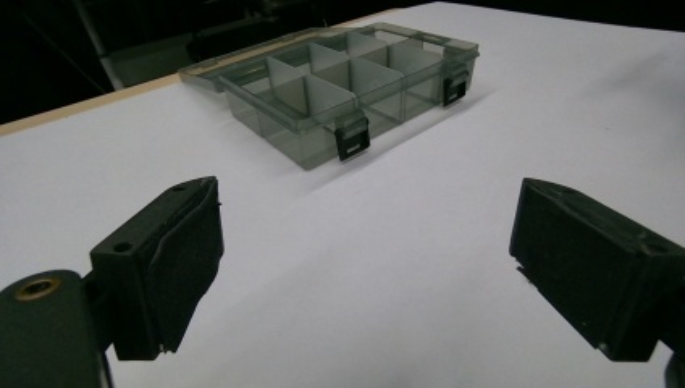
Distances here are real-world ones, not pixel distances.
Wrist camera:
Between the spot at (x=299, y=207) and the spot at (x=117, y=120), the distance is 23.8 cm.
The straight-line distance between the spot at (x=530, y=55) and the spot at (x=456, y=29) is 13.0 cm.
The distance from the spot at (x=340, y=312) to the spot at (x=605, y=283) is 11.5 cm.
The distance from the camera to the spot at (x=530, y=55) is 39.6 cm.
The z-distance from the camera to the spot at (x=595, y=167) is 23.4 cm.
